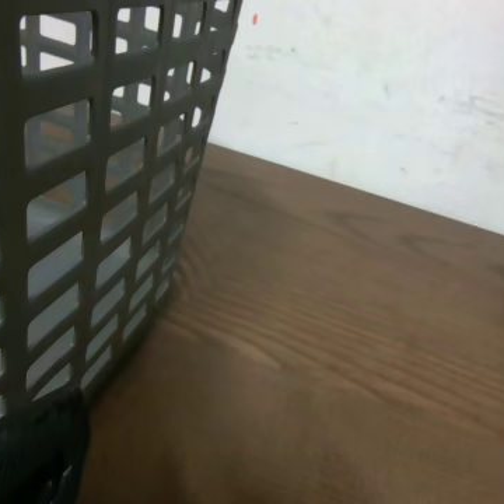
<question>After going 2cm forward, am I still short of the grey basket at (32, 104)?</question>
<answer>yes</answer>
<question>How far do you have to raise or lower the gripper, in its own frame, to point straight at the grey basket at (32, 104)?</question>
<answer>In the tool frame, the vertical correction needed to align with the grey basket at (32, 104) is 5.7cm up.</answer>
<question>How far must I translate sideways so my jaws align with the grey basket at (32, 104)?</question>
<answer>The horizontal offset in the image from the tool tip to the grey basket at (32, 104) is 6.4cm to the left.</answer>
